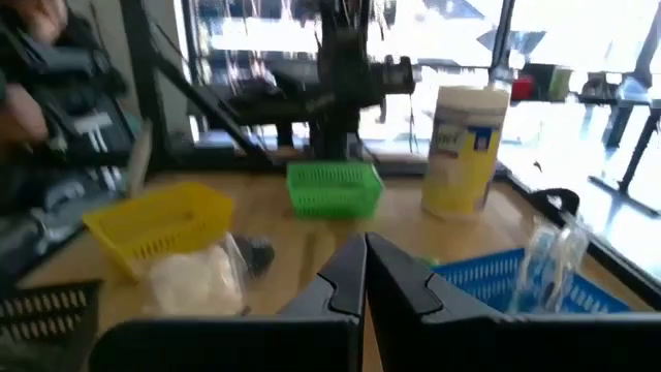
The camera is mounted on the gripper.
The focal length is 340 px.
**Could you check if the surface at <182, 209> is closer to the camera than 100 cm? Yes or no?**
Yes

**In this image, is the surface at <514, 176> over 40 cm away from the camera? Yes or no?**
Yes

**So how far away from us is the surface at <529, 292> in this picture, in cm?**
Roughly 33.0 cm from the viewpoint.

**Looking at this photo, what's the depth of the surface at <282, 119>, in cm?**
It's roughly 98.2 cm from the lens.

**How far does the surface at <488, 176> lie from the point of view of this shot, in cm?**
About 51.7 cm.

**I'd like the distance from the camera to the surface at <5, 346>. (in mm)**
Approximately 273 mm.

